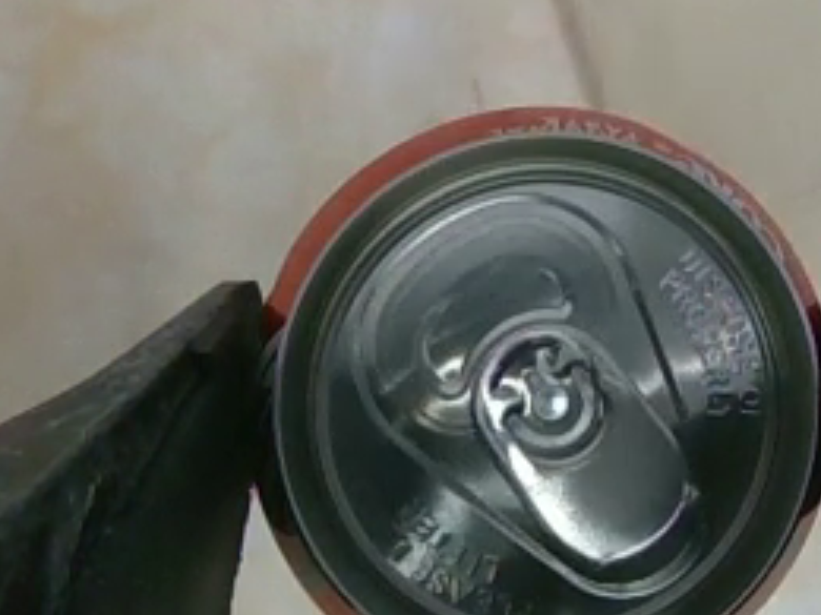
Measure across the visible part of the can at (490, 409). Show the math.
True size: about 5.7 cm
Opposite edges: (265, 422), (817, 391)
Size in pixels = sqrt((817 - 265)^2 + (422 - 391)^2) = 553 px
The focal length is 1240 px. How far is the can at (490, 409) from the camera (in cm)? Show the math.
Distance = focal length * true size / size in pixels = 1240 * 5.7 / 553 = 12.8 cm
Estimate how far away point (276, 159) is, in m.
0.32
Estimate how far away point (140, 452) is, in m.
0.10
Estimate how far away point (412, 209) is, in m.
0.13
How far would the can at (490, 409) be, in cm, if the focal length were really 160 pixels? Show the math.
Distance = focal length * true size / size in pixels = 160 * 5.7 / 553 = 1.6 cm
